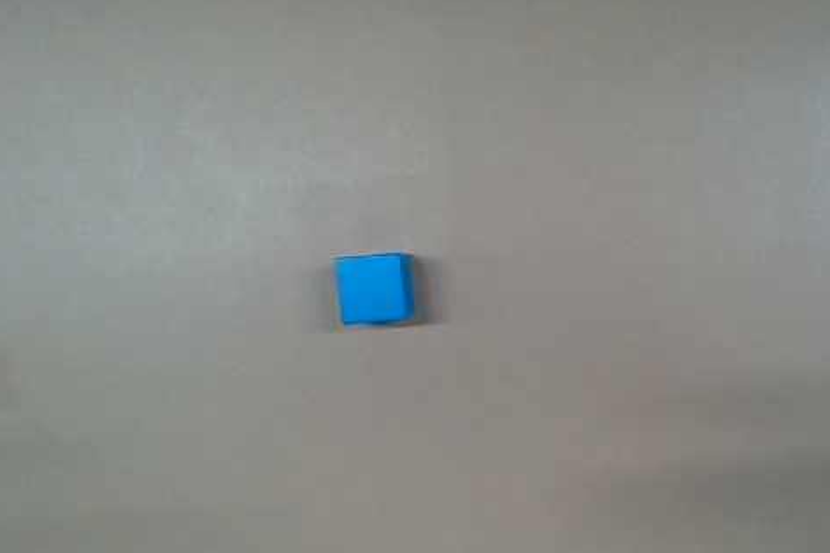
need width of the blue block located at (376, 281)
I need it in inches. Approx. 2.1 inches.
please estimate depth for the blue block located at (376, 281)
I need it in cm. Approx. 50.1 centimeters.
